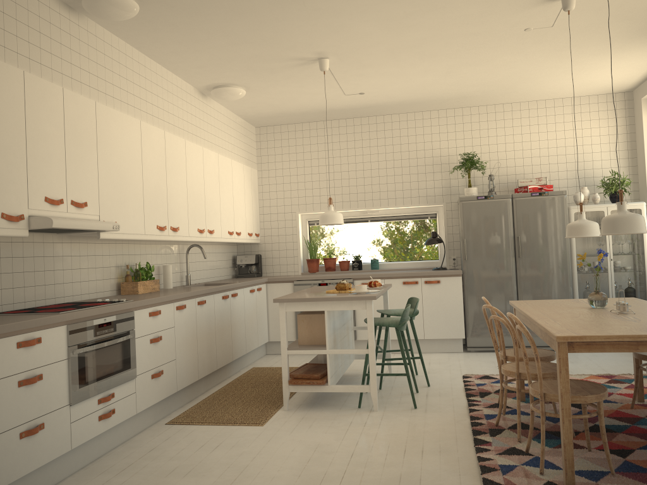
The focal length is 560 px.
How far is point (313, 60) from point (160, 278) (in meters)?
2.47

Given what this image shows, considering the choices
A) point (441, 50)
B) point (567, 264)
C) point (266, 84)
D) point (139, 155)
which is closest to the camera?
point (139, 155)

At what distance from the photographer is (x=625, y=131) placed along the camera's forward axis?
6482 mm

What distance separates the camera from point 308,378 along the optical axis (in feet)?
14.1

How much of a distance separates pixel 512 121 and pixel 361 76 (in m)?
2.30

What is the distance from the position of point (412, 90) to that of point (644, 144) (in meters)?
2.66

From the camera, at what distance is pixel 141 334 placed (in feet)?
12.8

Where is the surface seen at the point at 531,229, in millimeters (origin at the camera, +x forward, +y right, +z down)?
(6177, 2295, -97)

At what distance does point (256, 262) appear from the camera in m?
7.16

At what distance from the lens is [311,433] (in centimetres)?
373

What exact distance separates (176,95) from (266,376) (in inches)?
111

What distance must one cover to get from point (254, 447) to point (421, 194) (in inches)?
166

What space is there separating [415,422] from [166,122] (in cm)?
323

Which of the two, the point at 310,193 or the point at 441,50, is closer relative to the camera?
the point at 441,50

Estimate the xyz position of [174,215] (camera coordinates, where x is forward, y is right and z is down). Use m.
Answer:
(4.98, -1.32, -0.21)

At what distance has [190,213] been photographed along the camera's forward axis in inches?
209

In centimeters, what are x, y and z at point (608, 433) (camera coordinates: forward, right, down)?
(343, 175, 120)

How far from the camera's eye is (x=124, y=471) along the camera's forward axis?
10.5ft

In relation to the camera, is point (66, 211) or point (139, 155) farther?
point (139, 155)

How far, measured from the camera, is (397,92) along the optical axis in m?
6.07

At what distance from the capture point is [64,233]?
387 cm

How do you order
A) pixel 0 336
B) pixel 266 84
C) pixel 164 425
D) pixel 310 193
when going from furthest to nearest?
pixel 310 193 → pixel 266 84 → pixel 164 425 → pixel 0 336

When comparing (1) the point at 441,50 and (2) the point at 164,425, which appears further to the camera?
(1) the point at 441,50
